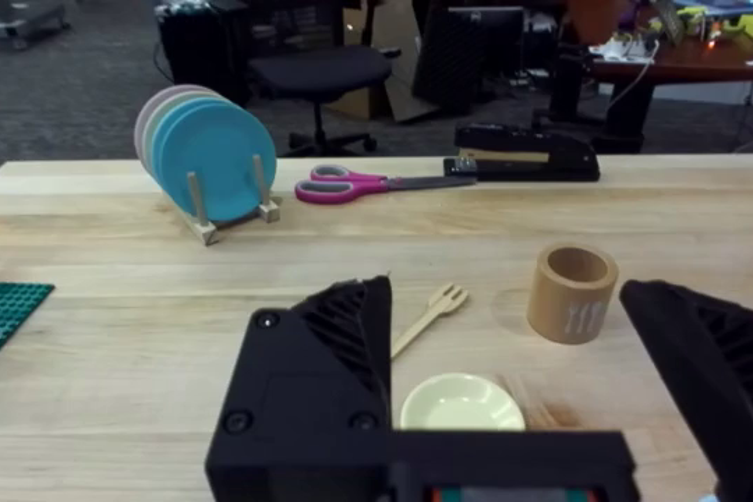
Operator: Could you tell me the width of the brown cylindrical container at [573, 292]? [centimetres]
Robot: 5.5 centimetres or so.
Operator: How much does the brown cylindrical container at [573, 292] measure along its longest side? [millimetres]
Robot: Maybe 77 millimetres.
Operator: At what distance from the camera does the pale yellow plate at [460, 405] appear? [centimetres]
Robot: The pale yellow plate at [460, 405] sits about 34.6 centimetres away.
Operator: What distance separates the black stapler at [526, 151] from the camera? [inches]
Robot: 23.3 inches or so.
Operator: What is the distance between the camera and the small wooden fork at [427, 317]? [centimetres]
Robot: It's roughly 41.5 centimetres from the lens.
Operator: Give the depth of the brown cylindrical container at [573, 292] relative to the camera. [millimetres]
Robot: Close to 366 millimetres.
